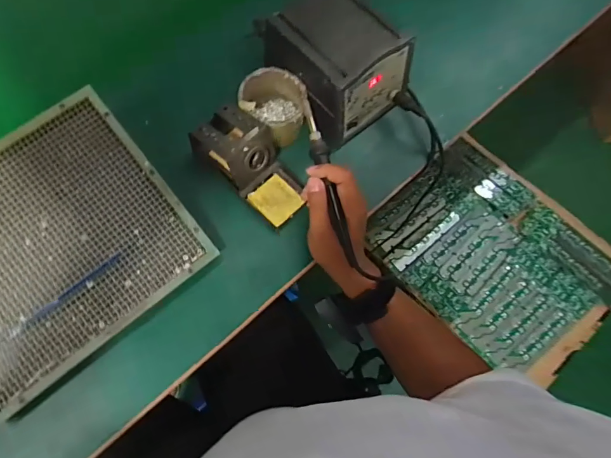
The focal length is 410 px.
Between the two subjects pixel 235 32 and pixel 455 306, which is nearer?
pixel 235 32

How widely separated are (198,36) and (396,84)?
1.318 feet

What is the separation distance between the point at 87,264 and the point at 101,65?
507mm

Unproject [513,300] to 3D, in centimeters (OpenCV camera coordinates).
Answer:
(45.5, 15.8, 97.5)

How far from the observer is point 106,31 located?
754 millimetres

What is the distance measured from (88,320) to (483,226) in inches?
35.03

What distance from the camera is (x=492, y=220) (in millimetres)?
1032

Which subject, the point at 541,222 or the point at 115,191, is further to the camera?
the point at 541,222

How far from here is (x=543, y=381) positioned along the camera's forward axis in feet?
4.253

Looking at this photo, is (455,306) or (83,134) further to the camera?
(455,306)

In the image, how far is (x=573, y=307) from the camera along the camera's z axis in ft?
3.229

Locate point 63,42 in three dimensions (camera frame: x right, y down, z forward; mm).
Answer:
(-460, -355, 743)

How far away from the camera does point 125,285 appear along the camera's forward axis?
1.508 ft

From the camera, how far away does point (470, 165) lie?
1.083 meters

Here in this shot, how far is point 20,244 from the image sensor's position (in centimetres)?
43.2

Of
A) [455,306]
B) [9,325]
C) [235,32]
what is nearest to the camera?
[9,325]

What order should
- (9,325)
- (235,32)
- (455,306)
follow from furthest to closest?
(455,306) → (235,32) → (9,325)

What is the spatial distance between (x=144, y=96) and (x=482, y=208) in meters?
0.807

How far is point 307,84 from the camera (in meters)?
0.543

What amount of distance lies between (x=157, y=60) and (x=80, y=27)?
6.00 inches

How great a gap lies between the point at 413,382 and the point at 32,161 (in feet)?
1.680

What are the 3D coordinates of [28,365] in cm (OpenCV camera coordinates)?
(-30.0, 14.8, 42.0)

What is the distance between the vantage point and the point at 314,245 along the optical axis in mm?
488
